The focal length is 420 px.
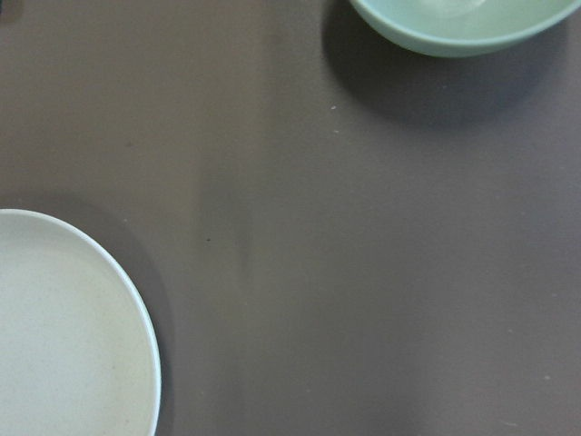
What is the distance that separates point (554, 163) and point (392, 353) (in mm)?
138

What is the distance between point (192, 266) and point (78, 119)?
0.123m

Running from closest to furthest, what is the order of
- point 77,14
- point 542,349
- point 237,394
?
point 542,349 → point 237,394 → point 77,14

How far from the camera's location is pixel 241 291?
255 millimetres

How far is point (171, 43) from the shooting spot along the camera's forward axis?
266 mm

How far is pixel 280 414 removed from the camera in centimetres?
24.9

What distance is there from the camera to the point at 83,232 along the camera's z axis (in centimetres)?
27.3

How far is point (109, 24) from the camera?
0.273 meters

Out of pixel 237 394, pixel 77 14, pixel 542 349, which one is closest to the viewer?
pixel 542 349

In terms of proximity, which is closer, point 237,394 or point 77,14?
point 237,394

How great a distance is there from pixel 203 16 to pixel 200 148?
0.083 meters

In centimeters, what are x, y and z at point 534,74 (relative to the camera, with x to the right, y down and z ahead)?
(13.5, -7.9, 23.2)

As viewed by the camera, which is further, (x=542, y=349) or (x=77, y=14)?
(x=77, y=14)

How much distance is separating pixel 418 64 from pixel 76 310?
258 mm

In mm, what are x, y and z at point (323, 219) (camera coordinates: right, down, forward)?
(19, 2, 248)

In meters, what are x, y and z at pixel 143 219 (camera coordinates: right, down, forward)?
(-0.094, 0.002, 0.266)

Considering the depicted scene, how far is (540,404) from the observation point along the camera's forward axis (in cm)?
22.7

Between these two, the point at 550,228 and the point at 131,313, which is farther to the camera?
the point at 131,313

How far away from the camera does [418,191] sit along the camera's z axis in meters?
0.240

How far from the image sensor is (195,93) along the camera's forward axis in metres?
0.262

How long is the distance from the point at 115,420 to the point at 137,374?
3.3cm

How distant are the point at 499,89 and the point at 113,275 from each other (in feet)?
0.821

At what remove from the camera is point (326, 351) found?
24.6 centimetres
